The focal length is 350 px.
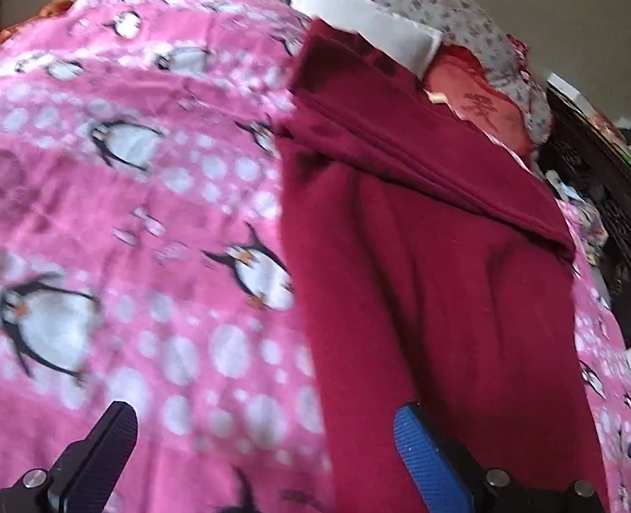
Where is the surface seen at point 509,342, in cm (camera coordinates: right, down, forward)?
(14.9, 5.8, 22.5)

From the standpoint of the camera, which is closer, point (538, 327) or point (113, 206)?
point (113, 206)

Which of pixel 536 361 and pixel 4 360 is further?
pixel 536 361

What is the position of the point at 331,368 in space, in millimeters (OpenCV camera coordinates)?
(8, 48, 145)

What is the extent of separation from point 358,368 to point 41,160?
0.21 meters

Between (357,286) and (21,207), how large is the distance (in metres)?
0.19

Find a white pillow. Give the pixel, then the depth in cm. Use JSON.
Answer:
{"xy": [357, 22], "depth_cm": 71.2}

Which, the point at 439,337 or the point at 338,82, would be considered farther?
the point at 338,82

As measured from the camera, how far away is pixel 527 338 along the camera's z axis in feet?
0.78

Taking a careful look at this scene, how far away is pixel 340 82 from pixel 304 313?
0.22 meters

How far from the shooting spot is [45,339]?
11.0 centimetres

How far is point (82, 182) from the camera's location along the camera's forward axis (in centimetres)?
16.5

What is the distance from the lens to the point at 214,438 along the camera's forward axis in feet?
0.40

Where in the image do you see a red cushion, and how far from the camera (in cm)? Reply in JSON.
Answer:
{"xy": [486, 99], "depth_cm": 84.4}

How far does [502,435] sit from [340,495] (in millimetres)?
122

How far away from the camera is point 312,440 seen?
5.47 inches

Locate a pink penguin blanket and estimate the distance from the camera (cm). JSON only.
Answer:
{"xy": [55, 200], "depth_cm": 15.1}

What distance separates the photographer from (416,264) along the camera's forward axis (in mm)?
229

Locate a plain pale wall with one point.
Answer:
(605,15)

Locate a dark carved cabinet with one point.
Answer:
(627, 234)

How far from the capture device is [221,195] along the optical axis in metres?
0.21

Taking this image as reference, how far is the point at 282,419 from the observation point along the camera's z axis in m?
0.14
